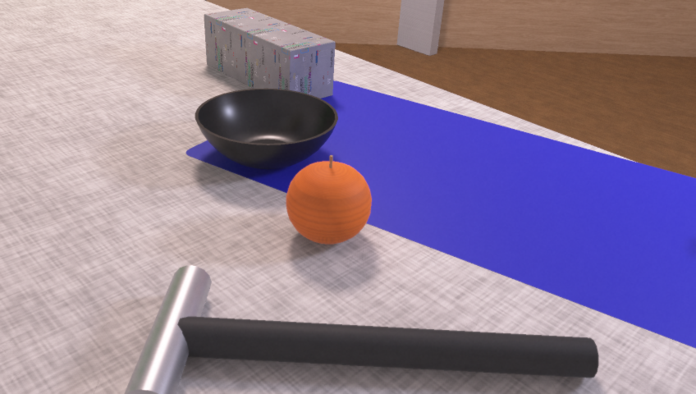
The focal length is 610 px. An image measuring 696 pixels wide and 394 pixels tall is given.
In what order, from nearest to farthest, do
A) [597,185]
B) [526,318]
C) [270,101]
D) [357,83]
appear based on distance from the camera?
[526,318] < [597,185] < [270,101] < [357,83]

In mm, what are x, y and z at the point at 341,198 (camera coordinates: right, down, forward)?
(-5, 1, 461)

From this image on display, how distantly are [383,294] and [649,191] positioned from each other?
33.1 cm

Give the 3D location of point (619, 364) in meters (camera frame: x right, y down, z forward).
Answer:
(0.179, 0.111, 0.400)

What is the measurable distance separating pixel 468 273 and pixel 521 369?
112 millimetres

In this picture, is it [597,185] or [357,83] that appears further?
[357,83]

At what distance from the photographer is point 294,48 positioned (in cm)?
71.4

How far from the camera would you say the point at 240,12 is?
0.84 m

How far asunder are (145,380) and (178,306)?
2.41 inches

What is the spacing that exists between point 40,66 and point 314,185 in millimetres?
547

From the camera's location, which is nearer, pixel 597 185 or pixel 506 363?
pixel 506 363

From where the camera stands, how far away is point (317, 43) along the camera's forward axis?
0.74 meters

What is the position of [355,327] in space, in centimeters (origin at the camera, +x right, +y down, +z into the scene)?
(0.5, 8.2, 37.9)

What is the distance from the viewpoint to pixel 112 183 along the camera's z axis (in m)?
0.56

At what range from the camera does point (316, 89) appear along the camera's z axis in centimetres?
76.0

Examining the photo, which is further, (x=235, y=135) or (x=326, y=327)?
(x=235, y=135)

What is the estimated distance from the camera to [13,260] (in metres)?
0.46

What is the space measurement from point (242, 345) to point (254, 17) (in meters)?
0.56

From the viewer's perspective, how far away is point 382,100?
2.557ft

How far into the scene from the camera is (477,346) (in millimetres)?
373

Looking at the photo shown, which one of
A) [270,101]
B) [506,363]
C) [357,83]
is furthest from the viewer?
[357,83]

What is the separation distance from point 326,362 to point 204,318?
80 millimetres

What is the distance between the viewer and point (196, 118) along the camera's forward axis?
586 millimetres
